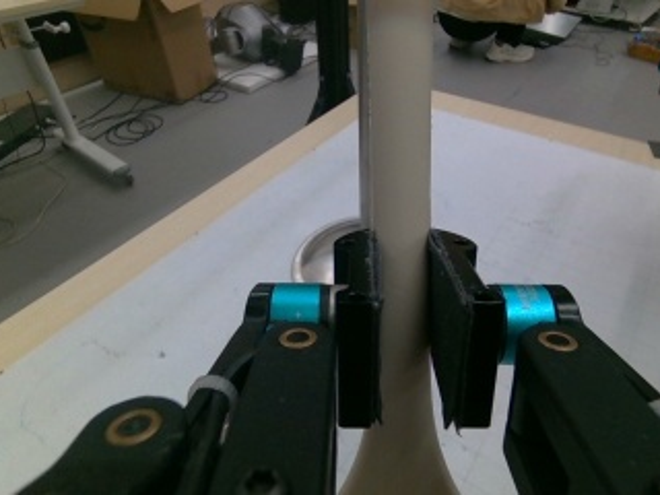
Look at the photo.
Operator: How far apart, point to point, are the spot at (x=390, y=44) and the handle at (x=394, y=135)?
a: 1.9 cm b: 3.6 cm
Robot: a
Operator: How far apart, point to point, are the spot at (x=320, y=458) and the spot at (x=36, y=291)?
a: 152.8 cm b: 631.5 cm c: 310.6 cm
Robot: a
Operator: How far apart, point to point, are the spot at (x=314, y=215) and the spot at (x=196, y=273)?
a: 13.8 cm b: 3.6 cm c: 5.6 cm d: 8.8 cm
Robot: a
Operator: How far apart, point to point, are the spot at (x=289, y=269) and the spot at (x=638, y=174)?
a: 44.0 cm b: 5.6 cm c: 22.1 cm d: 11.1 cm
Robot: a
